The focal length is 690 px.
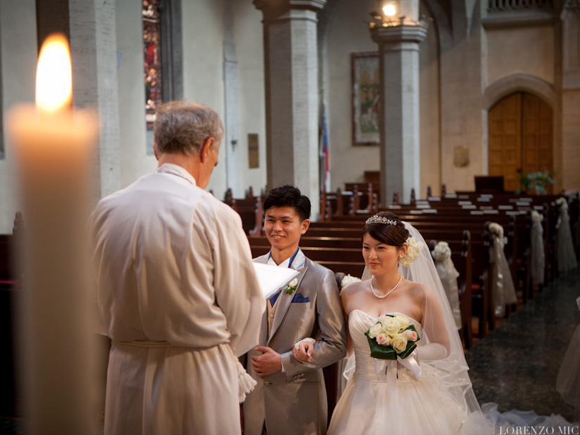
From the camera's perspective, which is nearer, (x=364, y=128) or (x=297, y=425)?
(x=297, y=425)

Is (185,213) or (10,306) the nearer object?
(185,213)

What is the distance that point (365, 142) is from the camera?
1922 centimetres

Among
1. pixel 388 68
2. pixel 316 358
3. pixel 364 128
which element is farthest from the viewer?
pixel 364 128

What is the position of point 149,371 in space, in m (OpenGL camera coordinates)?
(-0.36, -0.40, -1.77)

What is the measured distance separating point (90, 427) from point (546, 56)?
18.2 meters

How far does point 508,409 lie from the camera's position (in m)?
4.61

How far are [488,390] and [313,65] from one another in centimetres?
532

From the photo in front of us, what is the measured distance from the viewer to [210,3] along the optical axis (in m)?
15.1

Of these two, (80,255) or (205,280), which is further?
(205,280)

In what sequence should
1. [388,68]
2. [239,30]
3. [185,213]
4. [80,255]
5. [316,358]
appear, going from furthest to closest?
[239,30], [388,68], [316,358], [185,213], [80,255]

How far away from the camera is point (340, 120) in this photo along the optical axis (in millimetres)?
19353

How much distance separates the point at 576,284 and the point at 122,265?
843 centimetres

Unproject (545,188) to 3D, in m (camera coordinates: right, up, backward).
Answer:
(5.97, 0.69, -16.25)

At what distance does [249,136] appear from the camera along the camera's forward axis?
54.3ft

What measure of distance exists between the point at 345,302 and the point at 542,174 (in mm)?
12651

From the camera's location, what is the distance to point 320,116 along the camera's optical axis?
19.0 metres

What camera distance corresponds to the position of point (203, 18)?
48.9 ft

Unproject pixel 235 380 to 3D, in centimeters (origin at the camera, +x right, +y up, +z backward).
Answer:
(-14, -43, -184)

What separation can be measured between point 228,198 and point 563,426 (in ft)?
30.2

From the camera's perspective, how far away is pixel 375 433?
8.65 ft

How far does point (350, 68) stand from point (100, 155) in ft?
46.5

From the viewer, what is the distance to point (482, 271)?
23.1 ft
